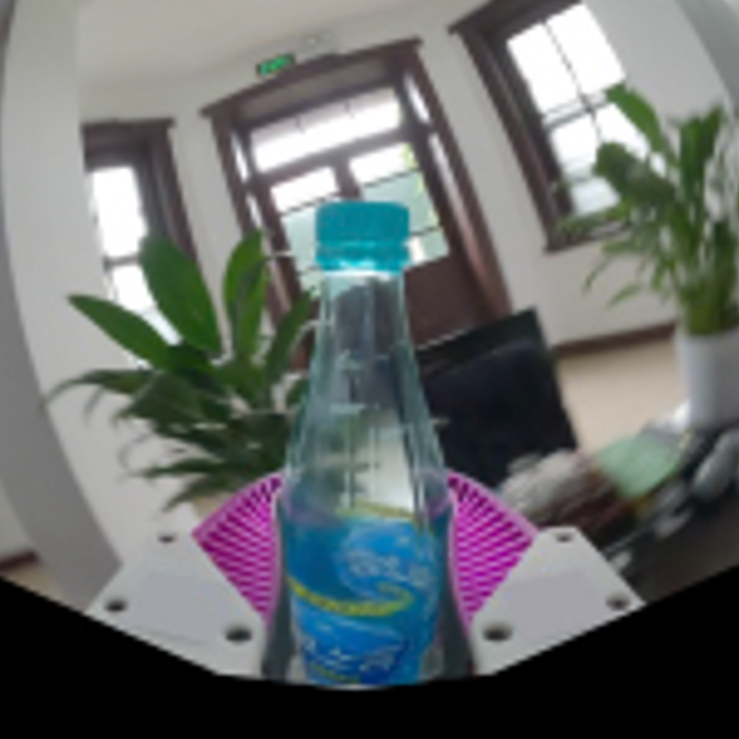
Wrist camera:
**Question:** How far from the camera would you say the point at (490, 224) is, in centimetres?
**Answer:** 304.4cm

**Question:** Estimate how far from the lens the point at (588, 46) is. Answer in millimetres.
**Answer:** 2106mm

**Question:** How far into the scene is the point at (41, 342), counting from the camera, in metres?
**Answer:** 0.871m

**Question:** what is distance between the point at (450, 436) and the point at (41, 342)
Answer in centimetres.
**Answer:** 106.0cm

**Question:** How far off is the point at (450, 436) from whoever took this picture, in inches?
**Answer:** 39.7in

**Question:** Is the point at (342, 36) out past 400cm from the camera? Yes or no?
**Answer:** No

